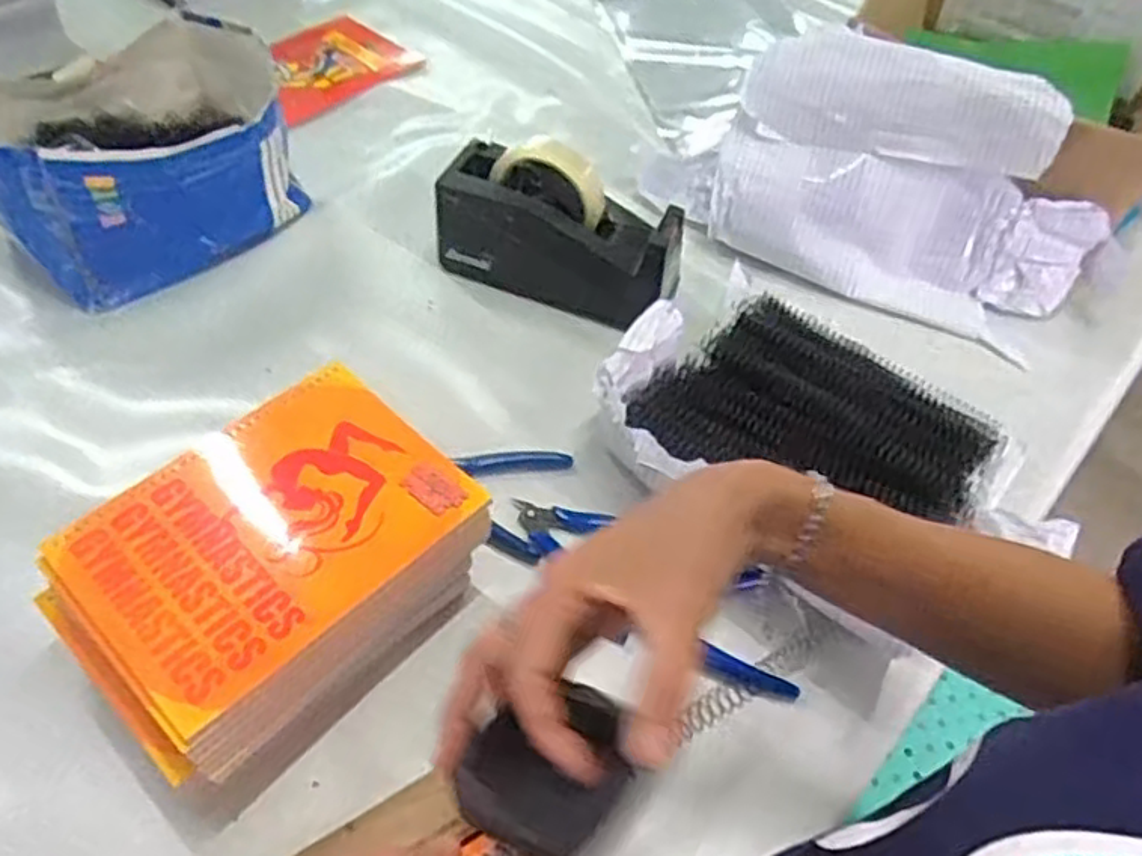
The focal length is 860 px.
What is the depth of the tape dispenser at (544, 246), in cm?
72.2
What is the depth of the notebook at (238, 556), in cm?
48.8
